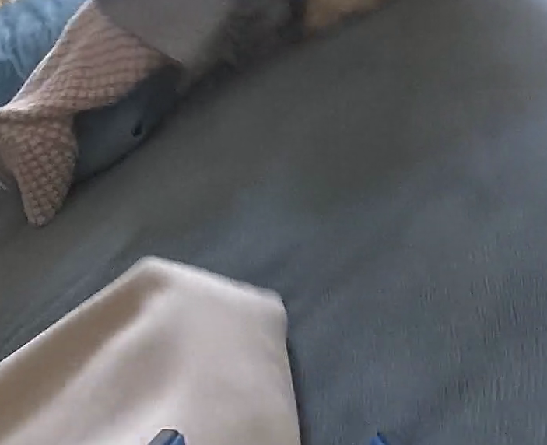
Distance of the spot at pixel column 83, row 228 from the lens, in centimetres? approx. 54.6cm
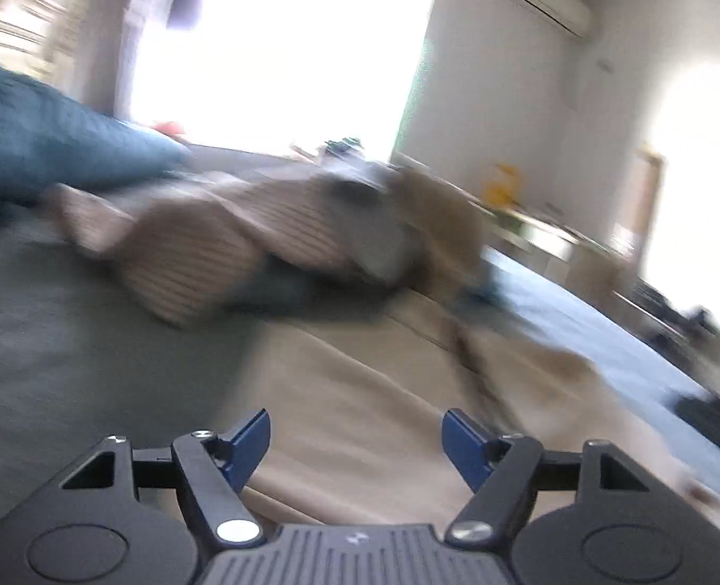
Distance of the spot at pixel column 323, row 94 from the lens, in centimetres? approx. 260.9cm
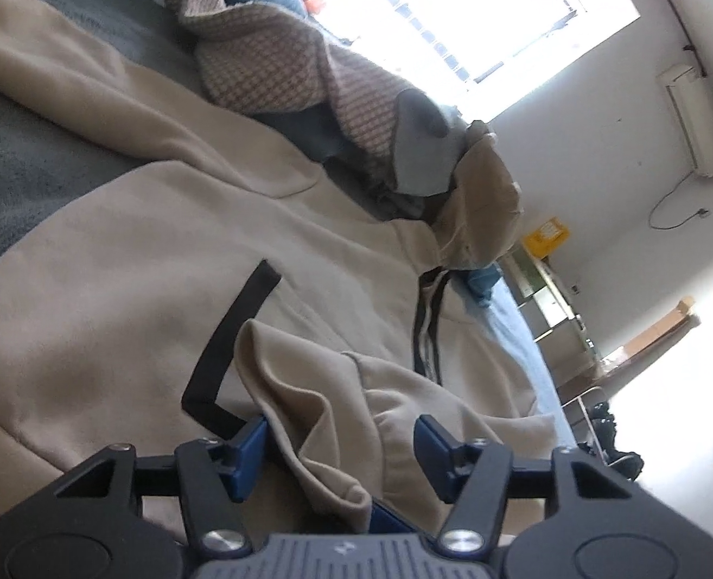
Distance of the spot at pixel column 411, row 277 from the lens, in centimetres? approx. 43.8cm
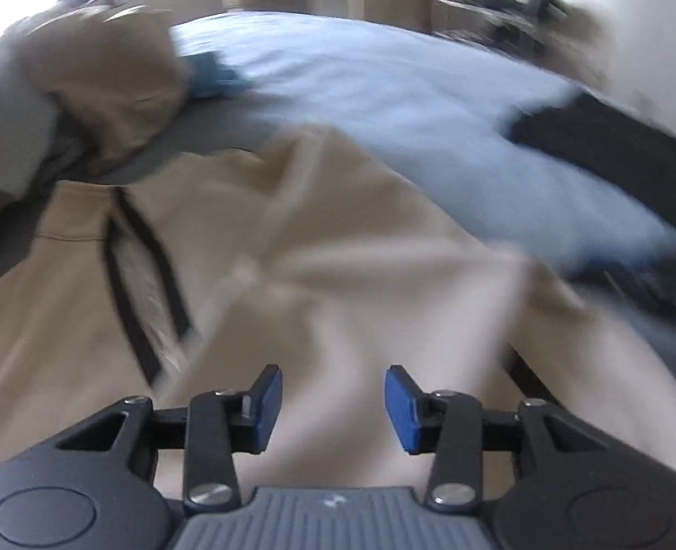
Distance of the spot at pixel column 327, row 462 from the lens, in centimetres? approx. 17.9cm
